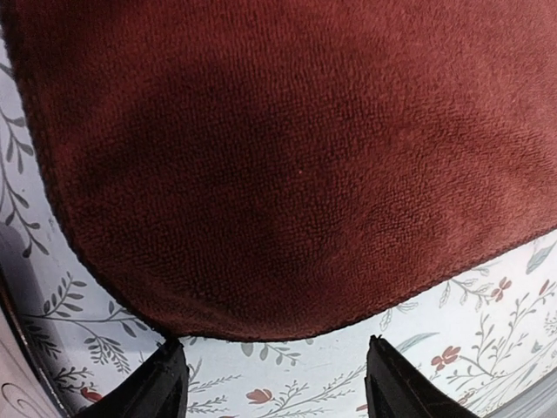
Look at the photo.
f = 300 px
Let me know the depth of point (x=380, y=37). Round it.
7 cm
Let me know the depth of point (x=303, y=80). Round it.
7 cm
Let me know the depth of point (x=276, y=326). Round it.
9 cm
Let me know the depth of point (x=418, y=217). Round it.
9 cm
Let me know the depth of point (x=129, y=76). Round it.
6 cm
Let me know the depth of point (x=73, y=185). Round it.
7 cm
